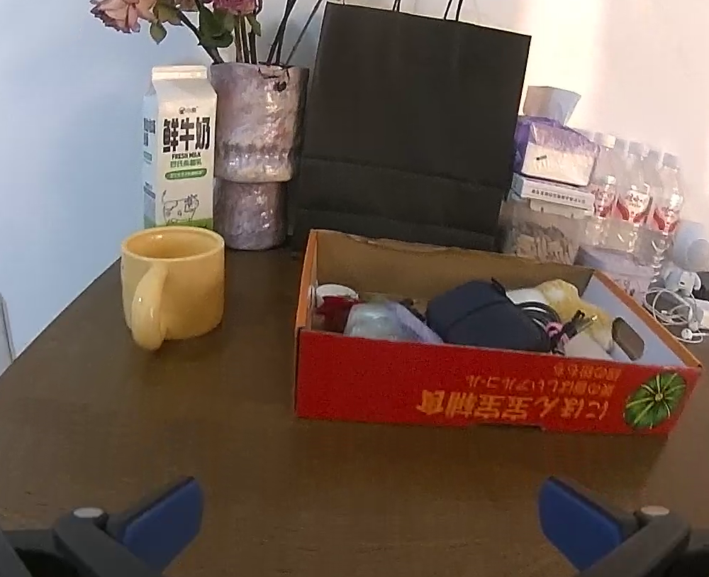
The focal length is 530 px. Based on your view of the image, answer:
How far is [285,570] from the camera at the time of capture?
0.25 metres

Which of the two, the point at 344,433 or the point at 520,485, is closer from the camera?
the point at 520,485

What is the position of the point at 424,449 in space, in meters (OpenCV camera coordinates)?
(0.048, 0.111, 0.353)

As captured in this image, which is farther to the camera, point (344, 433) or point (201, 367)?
point (201, 367)

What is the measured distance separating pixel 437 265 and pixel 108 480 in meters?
0.40

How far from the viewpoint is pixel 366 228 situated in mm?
674

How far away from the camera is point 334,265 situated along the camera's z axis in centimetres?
56.5

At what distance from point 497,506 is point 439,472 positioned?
0.150 ft

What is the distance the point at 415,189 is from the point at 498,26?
286 mm

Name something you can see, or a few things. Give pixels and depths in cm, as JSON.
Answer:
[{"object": "red cardboard box", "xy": [490, 392], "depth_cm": 36.4}]

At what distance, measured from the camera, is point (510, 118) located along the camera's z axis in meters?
0.61

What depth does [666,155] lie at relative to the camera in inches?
28.01

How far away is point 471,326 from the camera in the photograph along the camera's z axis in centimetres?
42.3

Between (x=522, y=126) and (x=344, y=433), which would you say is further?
(x=522, y=126)

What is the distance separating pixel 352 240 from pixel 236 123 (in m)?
0.21

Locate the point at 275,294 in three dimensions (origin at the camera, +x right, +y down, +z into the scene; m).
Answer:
(-0.085, 0.005, 0.569)

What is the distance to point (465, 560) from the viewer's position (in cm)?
26.4

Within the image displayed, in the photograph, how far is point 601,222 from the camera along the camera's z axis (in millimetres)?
727
